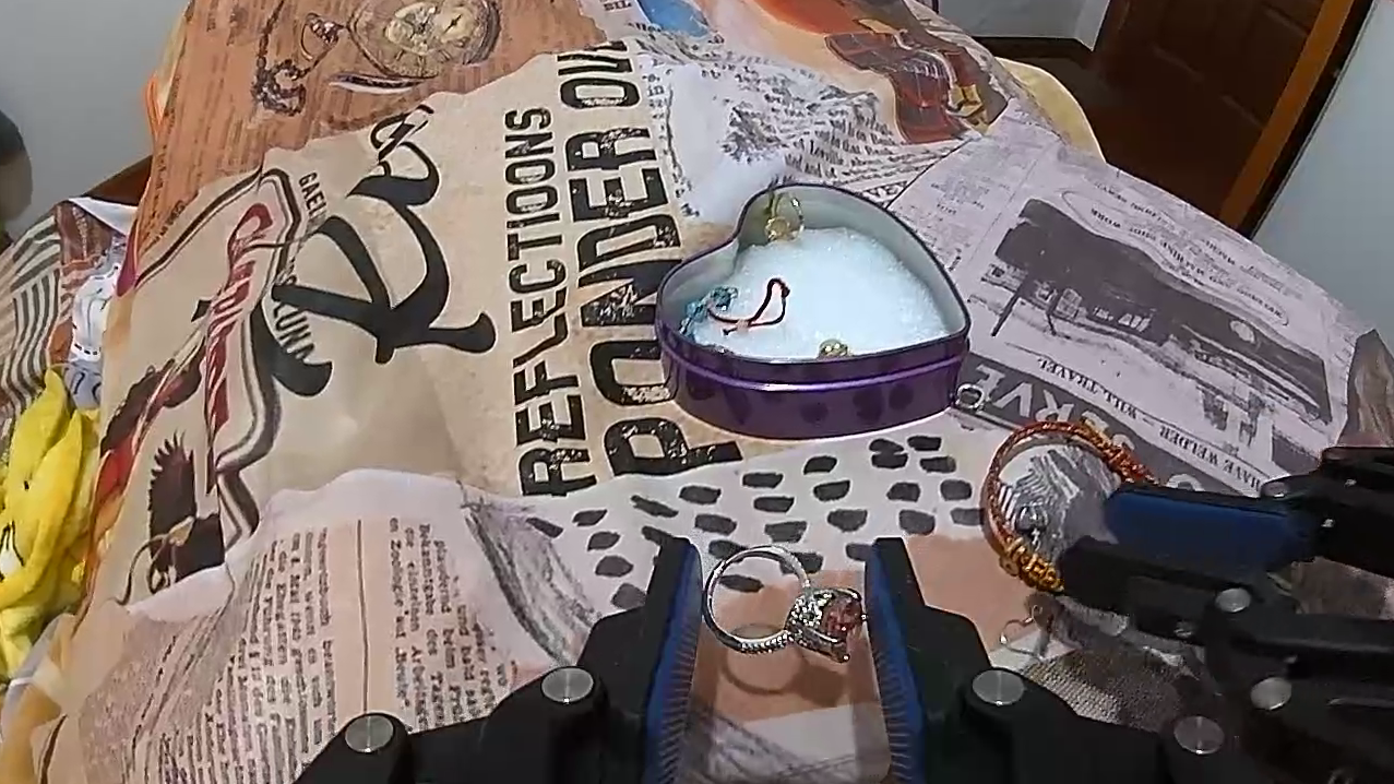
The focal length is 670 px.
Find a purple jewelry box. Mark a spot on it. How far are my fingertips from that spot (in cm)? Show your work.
Where the fingertips would meet: pixel (785, 566), depth: about 13.1 cm
Purple jewelry box: pixel (794, 400), depth: about 20.5 cm
Forward = object depth - fingertip depth = 20.5 - 13.1 = 7.4 cm
Right of the fingertips: about 0.2 cm
Down from the fingertips: about -3.2 cm
Distance = sqrt(forward^2 + right^2 + down^2) = sqrt(7.4^2 + 0.2^2 + (-3.2)^2) = 8.1 cm
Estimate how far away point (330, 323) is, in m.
0.198
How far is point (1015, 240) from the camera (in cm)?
28.4
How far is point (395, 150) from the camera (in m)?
0.261
